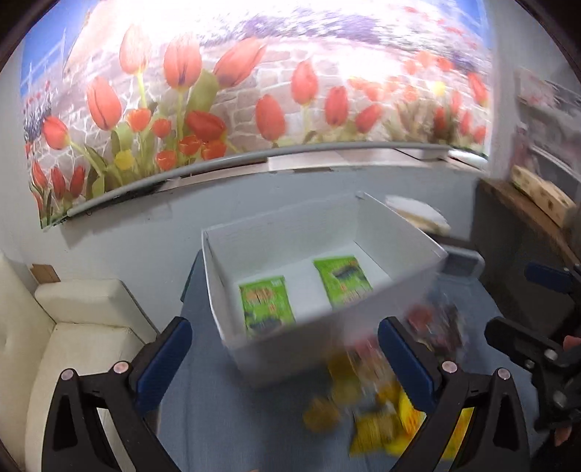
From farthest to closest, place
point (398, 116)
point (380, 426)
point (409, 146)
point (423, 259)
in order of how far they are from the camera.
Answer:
1. point (409, 146)
2. point (398, 116)
3. point (423, 259)
4. point (380, 426)

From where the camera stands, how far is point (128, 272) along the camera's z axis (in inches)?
23.50

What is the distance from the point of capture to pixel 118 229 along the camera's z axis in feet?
1.686

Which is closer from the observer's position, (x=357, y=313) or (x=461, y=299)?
(x=357, y=313)

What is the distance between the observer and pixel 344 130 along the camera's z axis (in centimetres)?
46.2

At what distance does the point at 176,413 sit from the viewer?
198 mm

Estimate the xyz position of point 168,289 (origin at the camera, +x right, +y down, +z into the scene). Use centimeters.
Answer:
(-40.1, 17.2, 65.5)

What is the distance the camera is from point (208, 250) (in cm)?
32.9

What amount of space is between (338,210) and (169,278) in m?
0.543

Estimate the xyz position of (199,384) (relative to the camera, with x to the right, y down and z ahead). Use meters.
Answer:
(-0.123, 0.197, 0.238)

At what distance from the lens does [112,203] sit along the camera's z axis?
0.466 m

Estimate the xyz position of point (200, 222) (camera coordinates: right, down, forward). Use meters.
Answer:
(-0.229, -0.037, 0.543)

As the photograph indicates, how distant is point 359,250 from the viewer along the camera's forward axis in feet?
1.469

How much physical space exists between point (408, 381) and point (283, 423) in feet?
0.691

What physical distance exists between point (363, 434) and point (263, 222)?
12.76 inches

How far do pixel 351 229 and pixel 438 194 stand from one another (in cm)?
36.3

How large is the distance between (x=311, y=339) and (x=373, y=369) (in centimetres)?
9.1

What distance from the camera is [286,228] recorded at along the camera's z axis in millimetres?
382

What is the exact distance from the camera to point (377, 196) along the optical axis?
21.94 inches

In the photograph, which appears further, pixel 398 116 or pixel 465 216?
pixel 465 216

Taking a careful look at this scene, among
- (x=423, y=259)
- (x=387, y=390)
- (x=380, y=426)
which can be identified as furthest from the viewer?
(x=423, y=259)

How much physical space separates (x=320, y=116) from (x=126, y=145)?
426 mm
